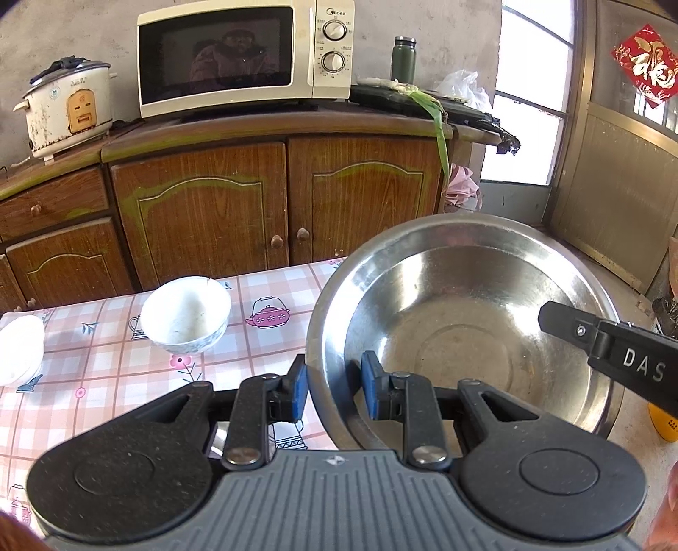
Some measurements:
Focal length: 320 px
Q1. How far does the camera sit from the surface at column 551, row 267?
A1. approx. 15.4 centimeters

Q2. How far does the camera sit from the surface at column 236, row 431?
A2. approx. 7.0 centimeters

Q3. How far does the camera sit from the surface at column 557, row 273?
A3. approx. 15.2 centimeters

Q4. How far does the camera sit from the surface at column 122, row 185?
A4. approx. 52.7 centimeters

